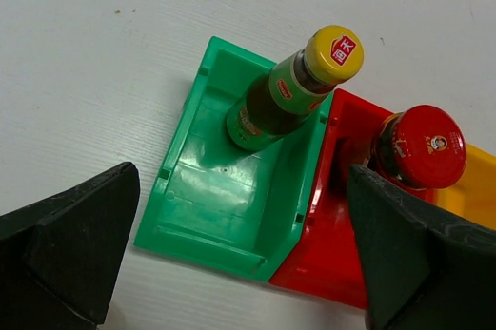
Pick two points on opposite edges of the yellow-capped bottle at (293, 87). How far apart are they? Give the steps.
True size ≈ 4.0 cm
Opposite edges: (274, 67), (314, 109)
Size in pixels = √((314 - 274)² + (109 - 67)²) = 58 px
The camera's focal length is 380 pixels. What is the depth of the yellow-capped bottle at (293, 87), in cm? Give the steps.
Depth = focal length · true size / size in pixels = 380 · 4.0 / 58 = 26.2 cm
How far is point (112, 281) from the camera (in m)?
0.124
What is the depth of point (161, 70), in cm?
37.8
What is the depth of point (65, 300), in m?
0.093
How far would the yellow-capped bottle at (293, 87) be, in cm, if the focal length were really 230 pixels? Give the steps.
Depth = focal length · true size / size in pixels = 230 · 4.0 / 58 = 15.9 cm
